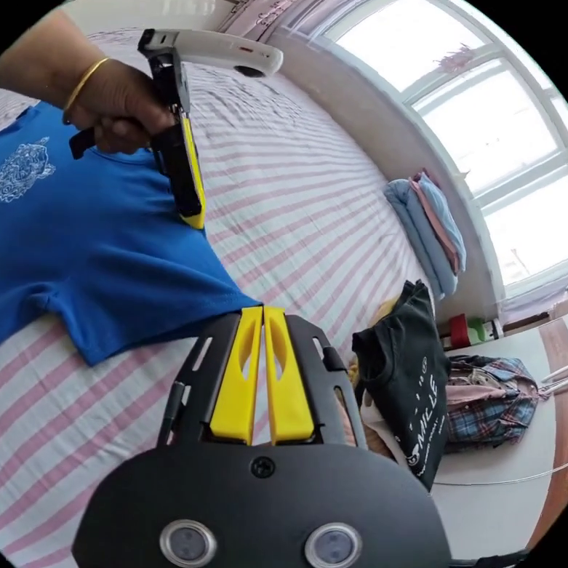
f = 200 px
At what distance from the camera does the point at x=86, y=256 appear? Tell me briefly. The depth is 5.4 in.
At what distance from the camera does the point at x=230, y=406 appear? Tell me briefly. The depth is 2.3 in.
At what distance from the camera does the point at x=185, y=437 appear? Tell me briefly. The depth is 1.8 in.
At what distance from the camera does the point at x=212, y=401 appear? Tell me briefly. The depth is 2.4 in.
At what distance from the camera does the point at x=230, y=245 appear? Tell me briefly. The depth is 9.9 in.
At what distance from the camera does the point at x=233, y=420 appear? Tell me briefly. The depth is 2.2 in.
